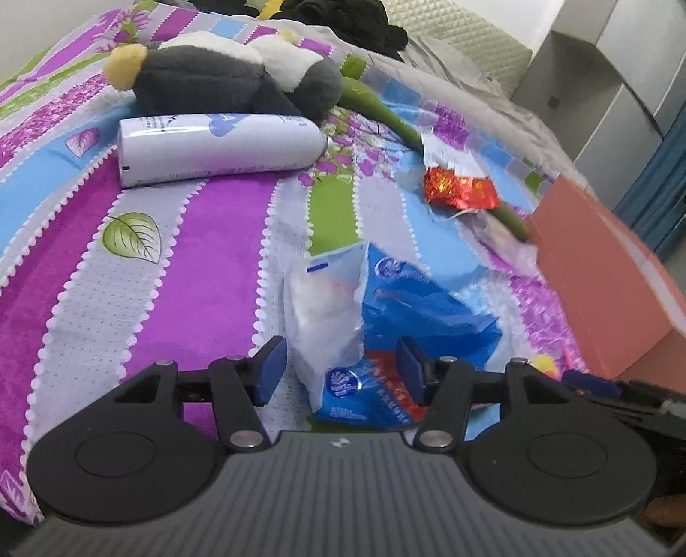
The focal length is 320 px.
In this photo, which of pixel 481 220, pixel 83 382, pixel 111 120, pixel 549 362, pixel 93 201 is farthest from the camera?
pixel 481 220

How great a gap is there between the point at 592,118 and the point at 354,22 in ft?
5.636

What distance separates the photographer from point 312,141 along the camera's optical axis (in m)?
0.323

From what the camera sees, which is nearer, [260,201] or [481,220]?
[260,201]

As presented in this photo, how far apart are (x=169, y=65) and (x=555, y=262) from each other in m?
0.501

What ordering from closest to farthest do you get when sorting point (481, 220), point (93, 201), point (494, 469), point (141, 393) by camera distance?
point (494, 469) < point (141, 393) < point (93, 201) < point (481, 220)

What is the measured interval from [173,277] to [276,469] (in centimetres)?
16.4

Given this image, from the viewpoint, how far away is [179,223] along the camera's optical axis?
21.0cm

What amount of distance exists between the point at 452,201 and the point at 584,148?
6.410 ft

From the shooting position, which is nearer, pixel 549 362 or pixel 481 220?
pixel 549 362

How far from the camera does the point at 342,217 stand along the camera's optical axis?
299mm

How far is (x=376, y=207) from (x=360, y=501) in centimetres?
31.0

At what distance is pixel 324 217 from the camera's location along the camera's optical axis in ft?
0.944

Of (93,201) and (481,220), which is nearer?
(93,201)

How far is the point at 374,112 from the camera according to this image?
1.677 feet

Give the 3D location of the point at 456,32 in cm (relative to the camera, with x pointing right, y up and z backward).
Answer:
(68.8, 141.6, -144.6)

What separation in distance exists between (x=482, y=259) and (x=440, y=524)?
32.5cm

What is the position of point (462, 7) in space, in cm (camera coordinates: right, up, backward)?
(72.5, 156.6, -134.0)

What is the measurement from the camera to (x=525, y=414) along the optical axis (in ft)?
0.200

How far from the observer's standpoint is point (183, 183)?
9.78 inches

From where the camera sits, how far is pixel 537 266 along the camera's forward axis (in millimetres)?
389

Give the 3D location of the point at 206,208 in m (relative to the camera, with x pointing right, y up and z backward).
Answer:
(-0.104, 0.046, -0.230)

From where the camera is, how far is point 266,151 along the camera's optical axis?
11.25 inches
